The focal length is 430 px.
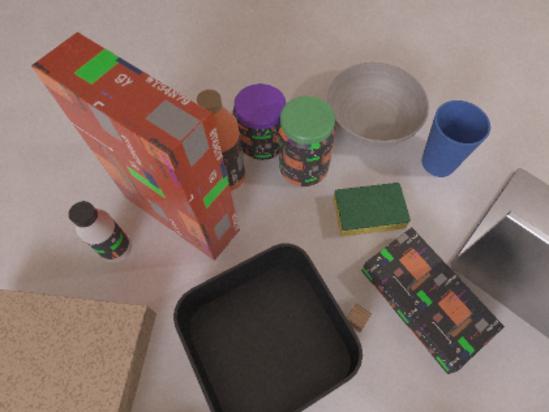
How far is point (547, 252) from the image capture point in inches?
16.94

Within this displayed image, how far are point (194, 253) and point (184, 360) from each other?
147 mm

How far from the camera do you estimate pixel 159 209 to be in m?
0.59

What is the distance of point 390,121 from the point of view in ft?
2.42

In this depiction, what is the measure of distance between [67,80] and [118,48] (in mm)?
456

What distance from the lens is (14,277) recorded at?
25.07 inches

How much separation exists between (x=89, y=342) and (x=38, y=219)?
234mm

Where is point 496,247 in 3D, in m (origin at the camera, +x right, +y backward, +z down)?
(0.262, -0.493, 0.048)

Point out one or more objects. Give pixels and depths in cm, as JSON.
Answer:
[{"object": "bottle", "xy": [101, 231], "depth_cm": 56.1}, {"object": "cup", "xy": [459, 128], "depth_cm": 65.9}, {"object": "bin", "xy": [266, 342], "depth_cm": 58.4}, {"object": "box", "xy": [432, 300], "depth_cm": 56.5}]

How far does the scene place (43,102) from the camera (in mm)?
775

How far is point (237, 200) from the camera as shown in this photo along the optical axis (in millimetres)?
682

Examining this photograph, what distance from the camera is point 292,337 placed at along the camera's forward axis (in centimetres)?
58.6

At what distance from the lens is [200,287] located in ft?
1.78

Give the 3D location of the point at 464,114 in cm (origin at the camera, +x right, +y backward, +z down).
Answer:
(29.2, -63.5, -14.1)
